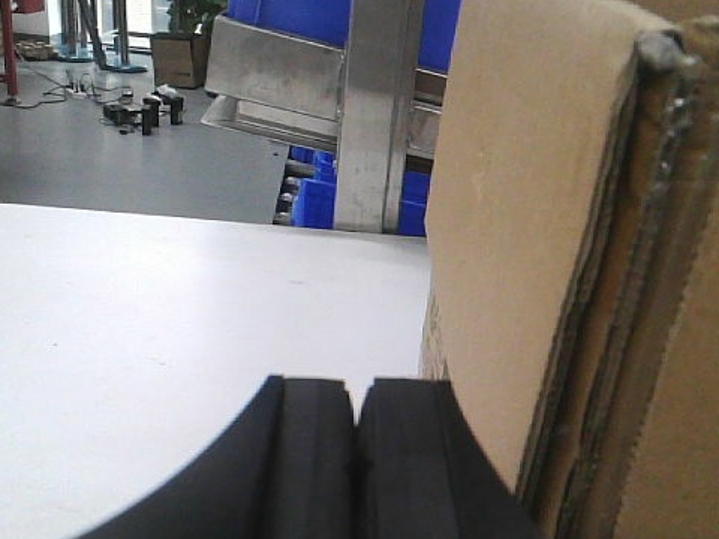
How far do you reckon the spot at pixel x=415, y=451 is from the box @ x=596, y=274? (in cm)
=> 6.1 cm
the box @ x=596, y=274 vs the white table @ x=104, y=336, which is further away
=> The white table
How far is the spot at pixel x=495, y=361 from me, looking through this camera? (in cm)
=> 19.0 cm
